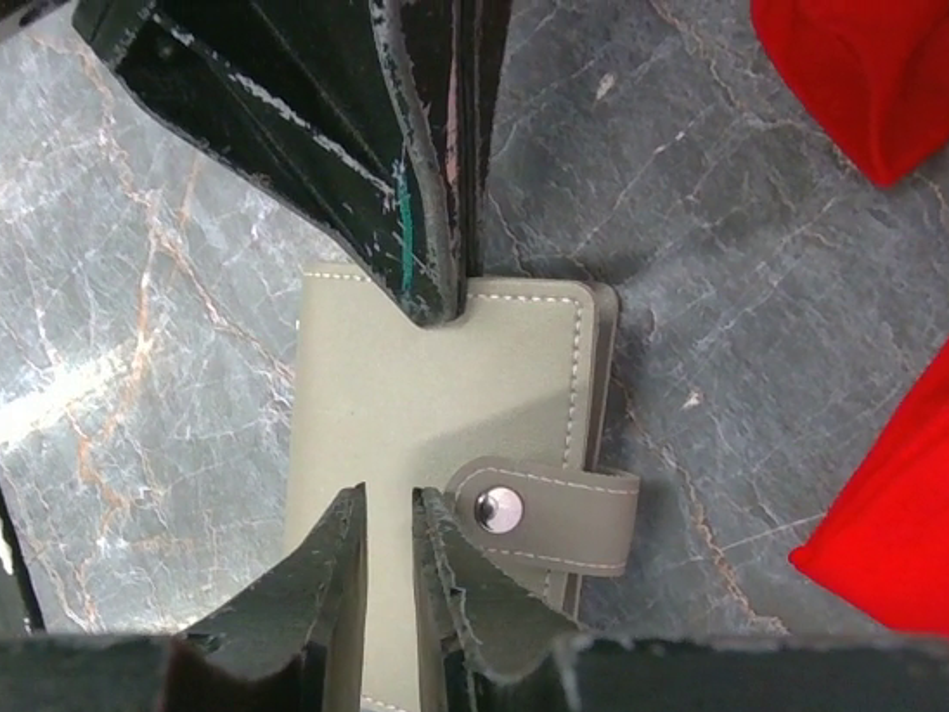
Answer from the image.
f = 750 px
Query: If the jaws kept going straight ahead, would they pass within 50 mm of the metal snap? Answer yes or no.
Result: yes
